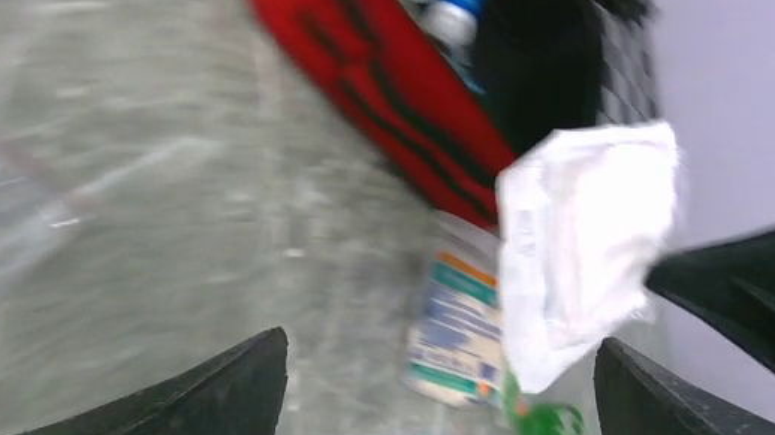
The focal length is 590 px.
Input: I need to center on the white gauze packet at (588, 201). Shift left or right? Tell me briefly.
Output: Right, judging by the image.
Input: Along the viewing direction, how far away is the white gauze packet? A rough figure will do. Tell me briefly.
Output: It's roughly 22 cm from the lens.
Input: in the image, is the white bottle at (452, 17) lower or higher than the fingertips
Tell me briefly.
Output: The white bottle at (452, 17) is higher in the image.
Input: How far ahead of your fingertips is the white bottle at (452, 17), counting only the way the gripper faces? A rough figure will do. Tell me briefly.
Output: That'd be 33 cm.
